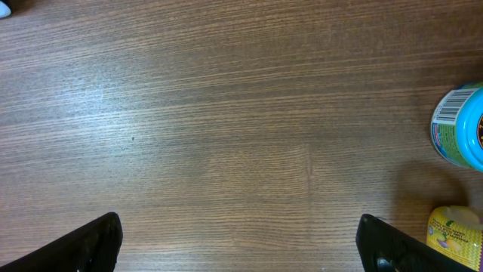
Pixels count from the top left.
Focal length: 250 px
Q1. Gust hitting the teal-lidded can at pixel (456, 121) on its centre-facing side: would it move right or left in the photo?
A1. Right.

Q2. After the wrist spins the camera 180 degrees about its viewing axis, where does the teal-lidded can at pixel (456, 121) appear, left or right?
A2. Left.

